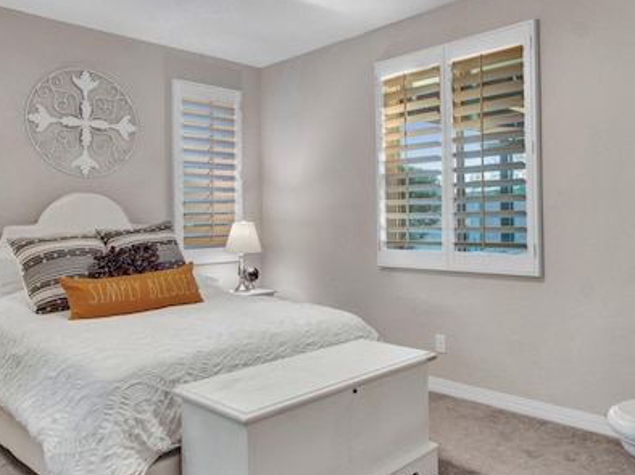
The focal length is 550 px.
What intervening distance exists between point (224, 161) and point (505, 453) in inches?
122

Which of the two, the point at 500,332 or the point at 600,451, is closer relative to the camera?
the point at 600,451

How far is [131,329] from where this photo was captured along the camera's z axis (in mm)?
2523

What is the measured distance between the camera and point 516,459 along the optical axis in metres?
2.70

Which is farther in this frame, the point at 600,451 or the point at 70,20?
the point at 70,20

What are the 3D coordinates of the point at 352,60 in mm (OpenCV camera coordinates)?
(271, -1373, 4192)

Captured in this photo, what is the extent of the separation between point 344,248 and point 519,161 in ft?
5.21

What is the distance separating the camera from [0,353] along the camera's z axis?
2.68m

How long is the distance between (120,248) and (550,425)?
2671 mm

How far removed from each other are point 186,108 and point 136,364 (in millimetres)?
2852

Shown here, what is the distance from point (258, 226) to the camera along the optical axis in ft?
16.5

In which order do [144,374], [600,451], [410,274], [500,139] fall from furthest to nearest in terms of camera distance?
[410,274] > [500,139] > [600,451] > [144,374]

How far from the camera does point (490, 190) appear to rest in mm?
3342

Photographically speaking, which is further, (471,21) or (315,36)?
(315,36)

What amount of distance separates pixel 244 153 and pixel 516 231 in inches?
100

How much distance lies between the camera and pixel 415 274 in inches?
151

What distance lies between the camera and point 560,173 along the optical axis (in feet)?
10.0

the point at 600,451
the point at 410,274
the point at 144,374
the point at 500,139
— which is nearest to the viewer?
the point at 144,374

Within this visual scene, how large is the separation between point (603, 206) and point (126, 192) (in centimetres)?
320

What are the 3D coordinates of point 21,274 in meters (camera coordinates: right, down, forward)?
(-1.66, 0.20, 3.22)

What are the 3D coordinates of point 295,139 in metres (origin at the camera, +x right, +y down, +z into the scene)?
(-0.18, -0.84, 4.67)

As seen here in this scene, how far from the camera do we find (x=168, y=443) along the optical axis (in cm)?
206

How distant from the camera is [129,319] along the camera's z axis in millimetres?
2745
